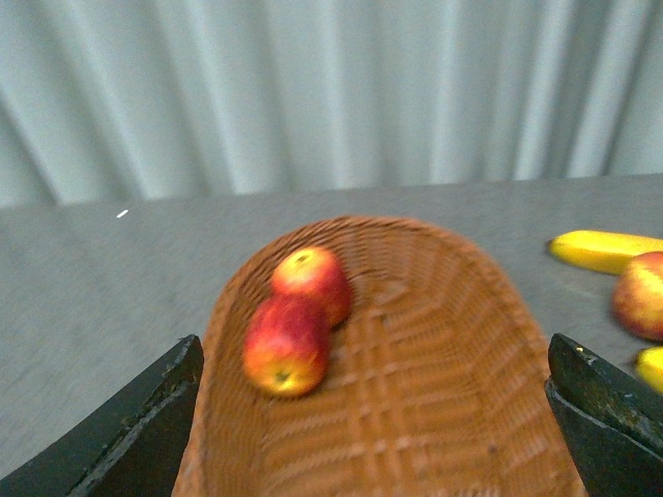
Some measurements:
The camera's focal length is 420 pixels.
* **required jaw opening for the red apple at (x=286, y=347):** 6.1 centimetres
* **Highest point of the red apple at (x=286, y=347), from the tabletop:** 8.1 centimetres
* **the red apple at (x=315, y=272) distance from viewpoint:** 33.8 centimetres
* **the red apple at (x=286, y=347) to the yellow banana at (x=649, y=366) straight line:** 26.4 centimetres
